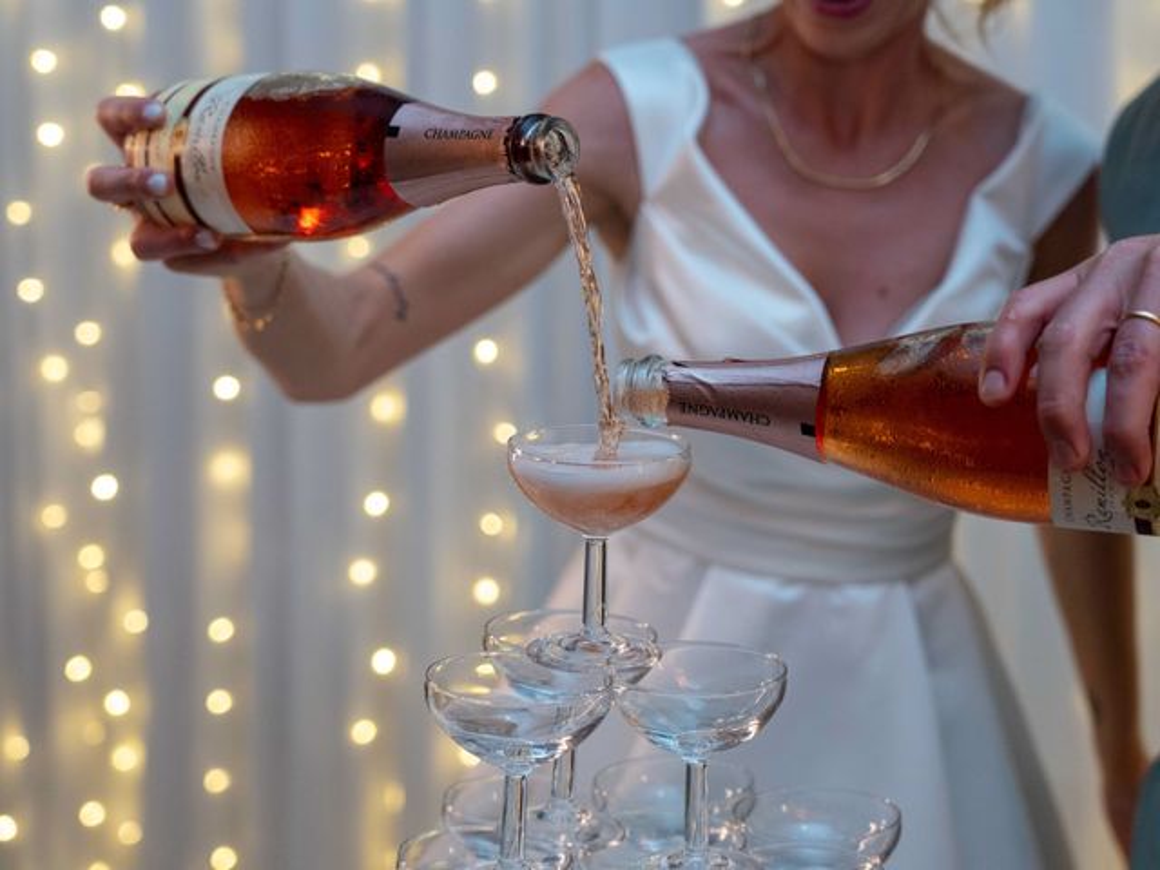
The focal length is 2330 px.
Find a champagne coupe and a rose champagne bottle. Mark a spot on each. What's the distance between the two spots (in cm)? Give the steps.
Champagne coupe: pixel (595, 515), depth ≈ 107.4 cm
Rose champagne bottle: pixel (899, 426), depth ≈ 111.9 cm
Offset in the image plane ≈ 15.2 cm
Depth offset = 111.9 - 107.4 = 4.5 cm
Straight-line distance = √(offset in the image plane² + depth offset²) = √(15.2² + 4.5²) = 15.9 cm
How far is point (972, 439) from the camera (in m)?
1.095
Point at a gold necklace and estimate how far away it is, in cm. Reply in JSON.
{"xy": [818, 173], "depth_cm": 172.5}
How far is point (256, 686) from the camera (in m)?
2.342
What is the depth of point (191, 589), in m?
2.318
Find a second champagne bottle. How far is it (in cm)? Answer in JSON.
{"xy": [328, 153], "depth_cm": 130.0}
